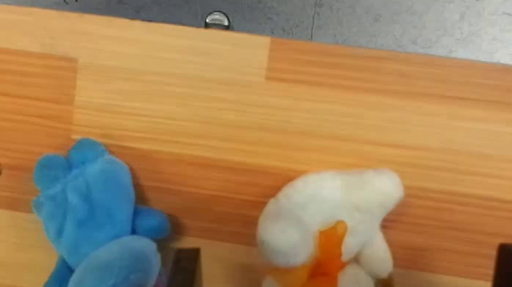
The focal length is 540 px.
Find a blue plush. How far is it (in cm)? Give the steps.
Location: (102, 230)
Edge pixels: (46, 234), (168, 222)
Apparent span = √((168 − 46)² + (234 − 222)²) = 123 px
Actual span ≈ 4.5 cm
Depth = focal length × actual span / apparent span = 540 × 4.5 / 123 = 19.8 cm
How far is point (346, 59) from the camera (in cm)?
20.5
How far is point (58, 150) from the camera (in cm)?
21.6
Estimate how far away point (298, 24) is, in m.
0.759
